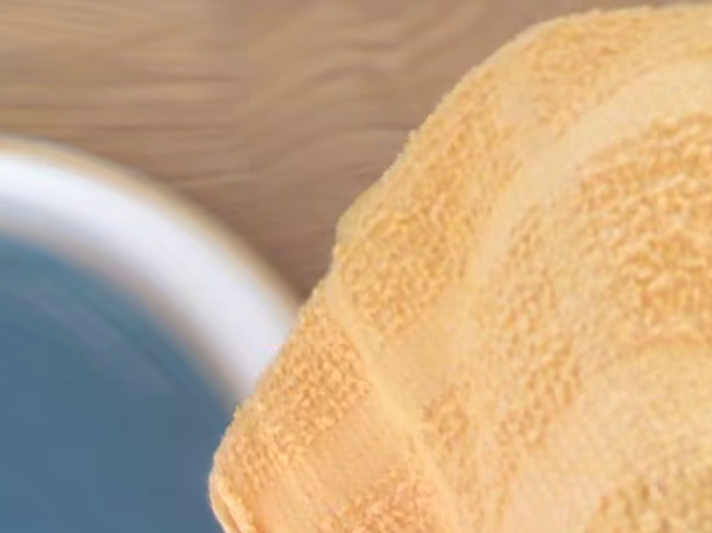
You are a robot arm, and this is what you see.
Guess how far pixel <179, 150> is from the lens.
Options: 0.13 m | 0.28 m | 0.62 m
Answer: 0.28 m
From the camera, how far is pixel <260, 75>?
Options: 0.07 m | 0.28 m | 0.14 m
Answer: 0.28 m
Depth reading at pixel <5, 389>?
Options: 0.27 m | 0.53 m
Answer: 0.27 m
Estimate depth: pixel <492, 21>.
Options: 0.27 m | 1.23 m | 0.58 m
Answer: 0.27 m
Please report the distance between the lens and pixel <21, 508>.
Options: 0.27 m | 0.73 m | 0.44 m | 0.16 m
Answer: 0.27 m
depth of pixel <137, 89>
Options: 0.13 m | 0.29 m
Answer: 0.29 m
